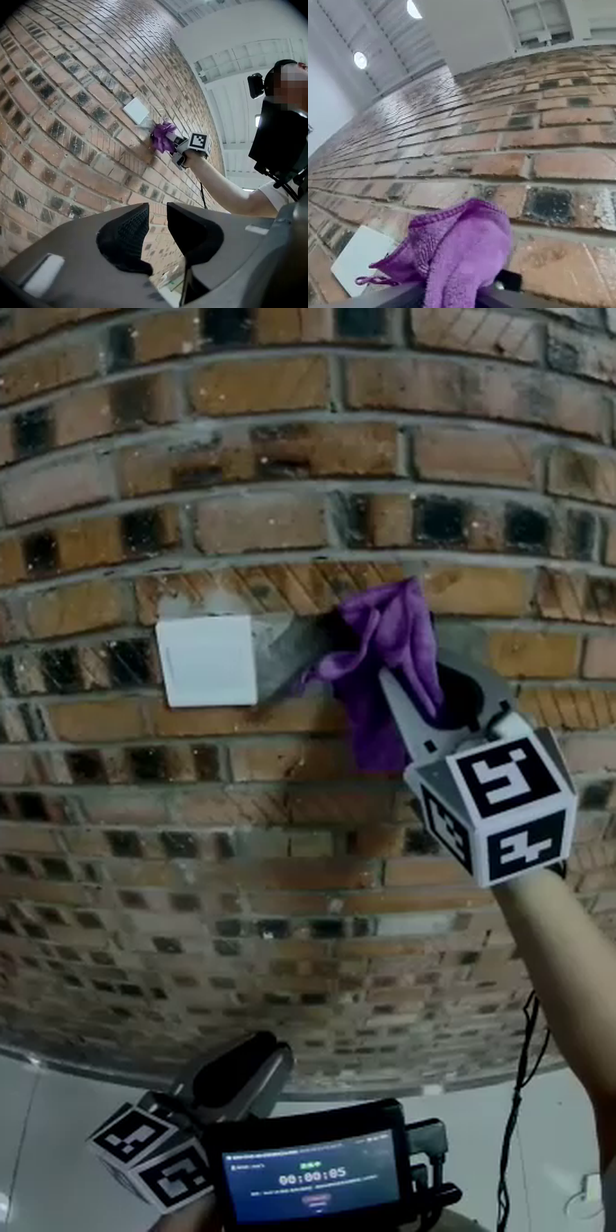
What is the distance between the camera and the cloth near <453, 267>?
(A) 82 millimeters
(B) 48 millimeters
(A)
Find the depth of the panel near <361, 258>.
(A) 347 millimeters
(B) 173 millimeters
(B)
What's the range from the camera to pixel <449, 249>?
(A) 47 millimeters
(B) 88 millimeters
(B)
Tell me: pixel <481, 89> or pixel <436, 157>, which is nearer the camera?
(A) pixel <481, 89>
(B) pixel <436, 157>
(B)
